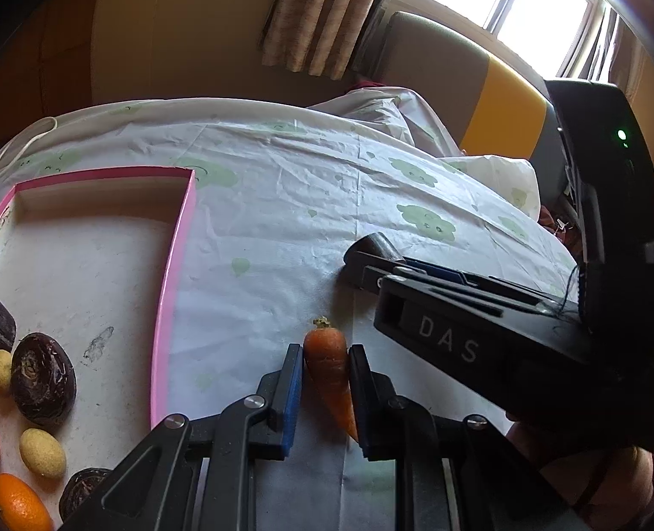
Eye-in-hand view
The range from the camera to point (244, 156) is 22 centimeters.
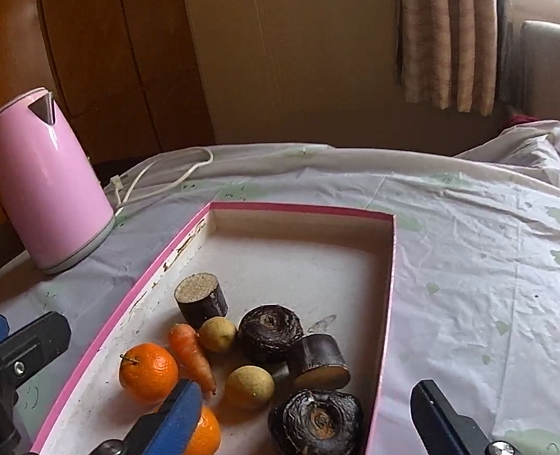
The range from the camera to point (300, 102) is 140 centimeters.
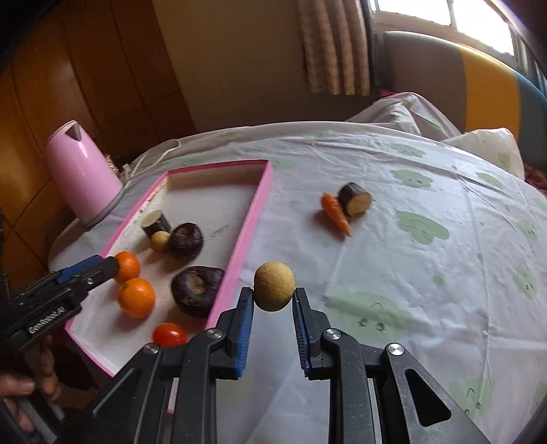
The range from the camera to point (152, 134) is 119 centimeters.
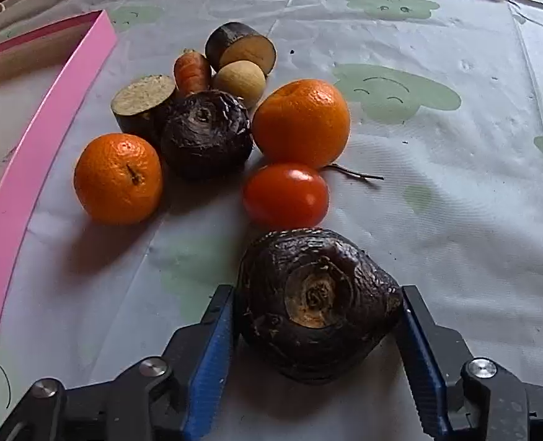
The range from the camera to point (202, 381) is 8 centimeters.
